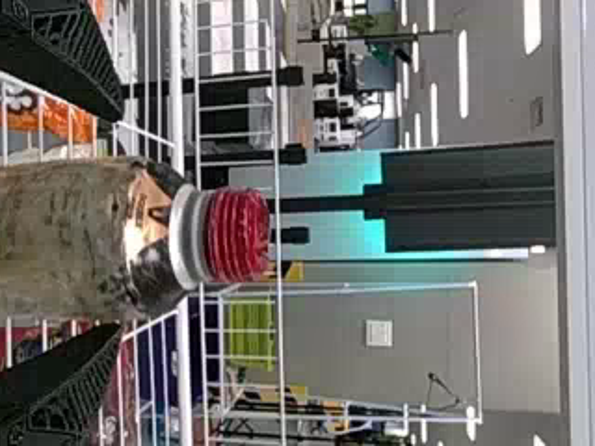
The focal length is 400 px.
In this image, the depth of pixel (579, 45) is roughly 0.33 m.
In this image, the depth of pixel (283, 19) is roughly 5.78 m.
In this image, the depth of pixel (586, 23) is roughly 0.33 m.
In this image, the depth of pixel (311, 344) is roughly 1.97 m.
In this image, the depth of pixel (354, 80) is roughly 8.47 m.
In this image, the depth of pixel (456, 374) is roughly 1.84 m.
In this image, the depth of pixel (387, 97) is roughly 8.43 m.
